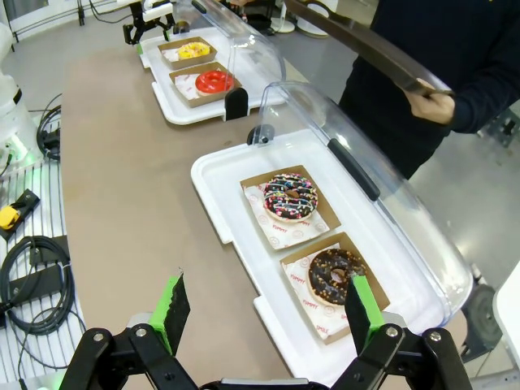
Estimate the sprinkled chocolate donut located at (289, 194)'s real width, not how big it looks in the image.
0.091 m
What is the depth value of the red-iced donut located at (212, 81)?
0.664 m
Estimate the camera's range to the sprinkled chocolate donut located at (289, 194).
0.496 m
